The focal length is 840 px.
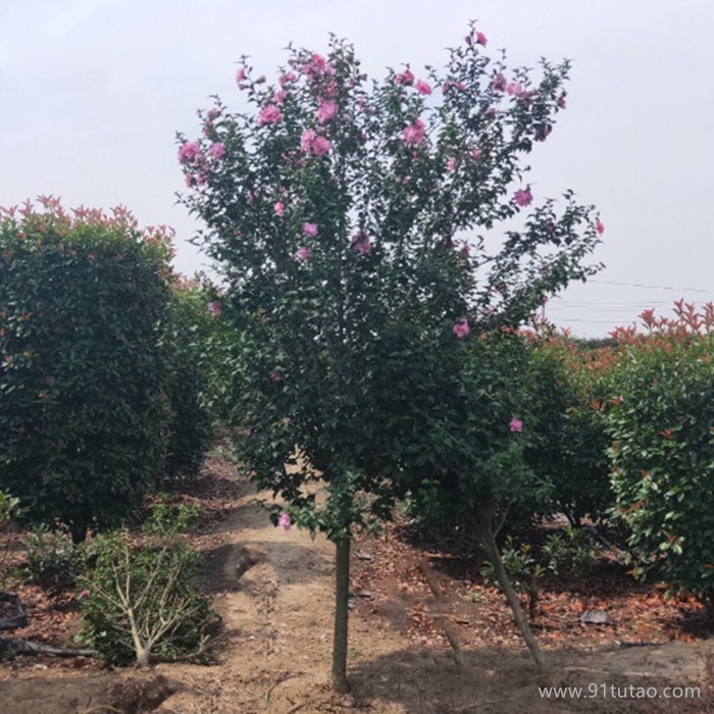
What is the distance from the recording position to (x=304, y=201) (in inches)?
191

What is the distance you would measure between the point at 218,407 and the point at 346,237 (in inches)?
52.5

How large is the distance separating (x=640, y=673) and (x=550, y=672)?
0.61 metres

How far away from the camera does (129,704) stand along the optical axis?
4.88m

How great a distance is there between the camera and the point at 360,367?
493cm

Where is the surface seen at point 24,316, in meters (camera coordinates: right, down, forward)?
(-3.19, -0.39, 8.08)

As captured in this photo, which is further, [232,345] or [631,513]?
[631,513]

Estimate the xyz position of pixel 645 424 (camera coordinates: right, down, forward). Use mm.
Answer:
(2360, 555, 6887)

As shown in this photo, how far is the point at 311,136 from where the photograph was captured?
15.9 ft

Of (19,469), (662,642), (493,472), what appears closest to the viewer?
(493,472)

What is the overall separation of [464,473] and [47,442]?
190 inches

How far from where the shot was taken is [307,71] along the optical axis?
16.9 feet

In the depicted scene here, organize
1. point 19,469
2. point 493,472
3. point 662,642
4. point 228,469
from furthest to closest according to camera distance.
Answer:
point 228,469
point 19,469
point 662,642
point 493,472

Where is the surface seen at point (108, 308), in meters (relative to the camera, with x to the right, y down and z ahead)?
(-2.46, -0.48, 8.34)

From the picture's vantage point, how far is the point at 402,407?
492 centimetres

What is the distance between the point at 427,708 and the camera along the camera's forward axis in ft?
16.5

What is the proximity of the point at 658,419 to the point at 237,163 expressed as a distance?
156 inches

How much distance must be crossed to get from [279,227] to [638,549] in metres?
4.65

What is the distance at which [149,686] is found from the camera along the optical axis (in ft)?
16.5

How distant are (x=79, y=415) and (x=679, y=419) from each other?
5488mm

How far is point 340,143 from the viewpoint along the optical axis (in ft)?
16.6

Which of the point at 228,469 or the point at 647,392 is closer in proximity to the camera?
the point at 647,392

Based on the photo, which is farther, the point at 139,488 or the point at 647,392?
the point at 139,488
